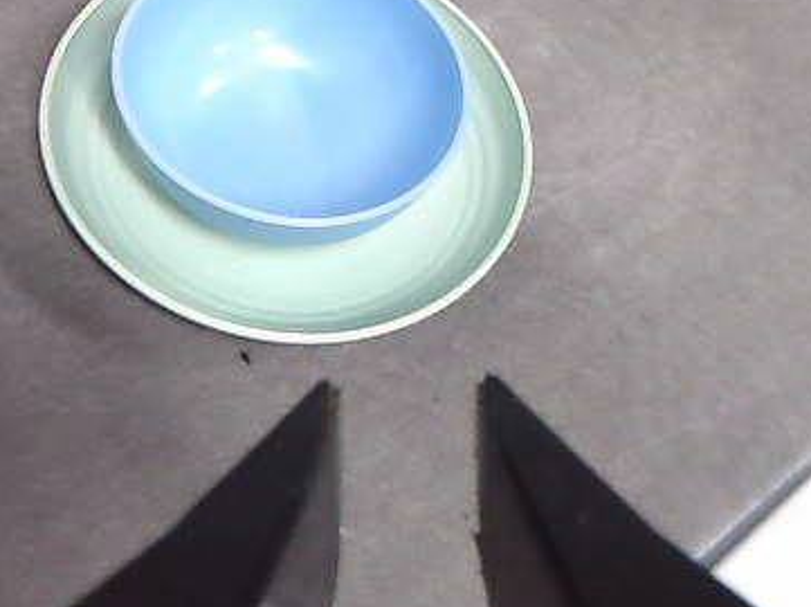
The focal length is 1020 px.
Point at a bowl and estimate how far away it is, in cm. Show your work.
Pixel: (286, 82)
Edges: (113, 91), (463, 91)
Size in pixels = 463 − 113 = 350 px
Actual size ≈ 13.9 cm
Distance = focal length × actual size ÷ size in pixels = 1020 × 13.9 ÷ 350 = 40.5 cm
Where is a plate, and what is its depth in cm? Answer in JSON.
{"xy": [439, 246], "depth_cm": 41.2}
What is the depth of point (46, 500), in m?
0.34
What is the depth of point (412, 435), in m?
0.38
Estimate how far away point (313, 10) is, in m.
0.45
